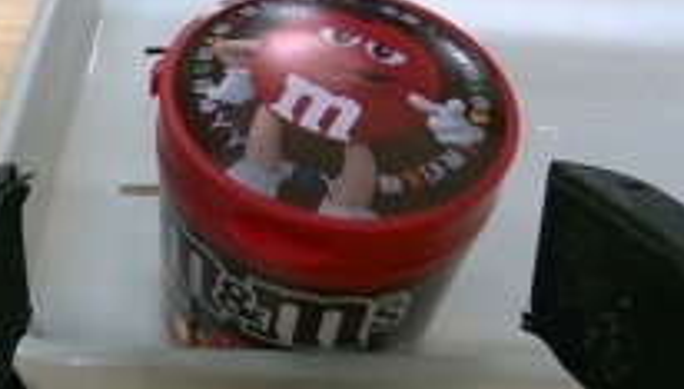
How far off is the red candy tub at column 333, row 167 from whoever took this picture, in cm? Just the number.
11.7

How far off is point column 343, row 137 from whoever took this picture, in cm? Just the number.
12.1

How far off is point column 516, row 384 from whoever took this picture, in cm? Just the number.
13.7

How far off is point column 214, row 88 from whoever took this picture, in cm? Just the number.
12.3

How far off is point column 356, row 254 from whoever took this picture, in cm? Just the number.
11.6

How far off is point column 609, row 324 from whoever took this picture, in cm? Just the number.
9.3

